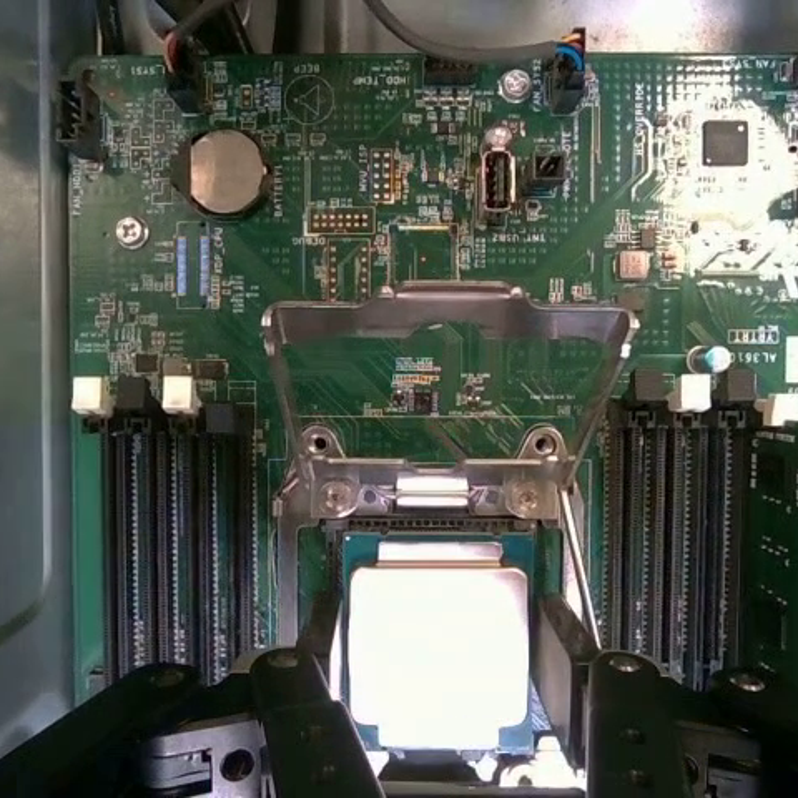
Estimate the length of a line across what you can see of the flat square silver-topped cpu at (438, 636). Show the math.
Physical size ≈ 4.0 cm
Opposite edges: (438, 567), (438, 748)
Apparent size = 748 - 567 = 181 px
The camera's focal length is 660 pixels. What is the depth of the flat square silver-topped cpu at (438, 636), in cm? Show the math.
Distance from the camera = focal length · physical size / apparent size = 660 · 4.0 / 181 = 14.6 cm
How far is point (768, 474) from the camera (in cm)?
14.8
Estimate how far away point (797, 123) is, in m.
0.159
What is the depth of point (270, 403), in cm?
16.4
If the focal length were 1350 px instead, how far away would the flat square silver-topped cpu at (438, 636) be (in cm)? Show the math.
Distance from the camera = focal length · physical size / apparent size = 1350 · 4.0 / 181 = 29.8 cm
